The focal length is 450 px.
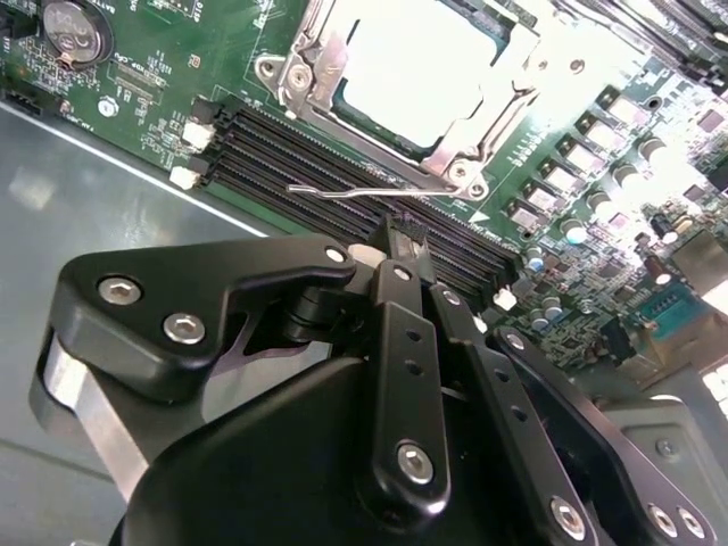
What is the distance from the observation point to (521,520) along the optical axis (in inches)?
2.56

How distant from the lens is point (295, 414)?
0.071m

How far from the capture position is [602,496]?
0.283 ft

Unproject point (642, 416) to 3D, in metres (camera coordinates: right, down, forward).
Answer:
(0.114, 0.060, 0.182)

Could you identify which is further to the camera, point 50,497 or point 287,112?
point 287,112

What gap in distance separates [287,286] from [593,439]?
7.3 centimetres

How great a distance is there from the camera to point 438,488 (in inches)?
2.42

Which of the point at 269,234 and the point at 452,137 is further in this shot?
the point at 269,234

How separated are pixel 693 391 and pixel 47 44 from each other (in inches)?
11.44

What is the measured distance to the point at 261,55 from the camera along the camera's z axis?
0.531 feet

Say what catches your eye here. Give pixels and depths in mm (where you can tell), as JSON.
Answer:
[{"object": "thin wire locking lever", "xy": [352, 192]}, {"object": "green board", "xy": [137, 80], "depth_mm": 172}, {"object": "cpu cover", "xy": [317, 54], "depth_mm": 154}]

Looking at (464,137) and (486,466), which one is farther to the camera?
(464,137)

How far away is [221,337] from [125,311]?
1.5 cm

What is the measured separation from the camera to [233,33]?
0.158m

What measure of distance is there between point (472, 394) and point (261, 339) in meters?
0.049

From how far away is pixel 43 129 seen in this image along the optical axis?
0.590 feet

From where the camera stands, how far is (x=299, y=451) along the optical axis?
0.065 metres

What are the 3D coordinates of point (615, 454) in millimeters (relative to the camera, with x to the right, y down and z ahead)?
(51, 37, 89)
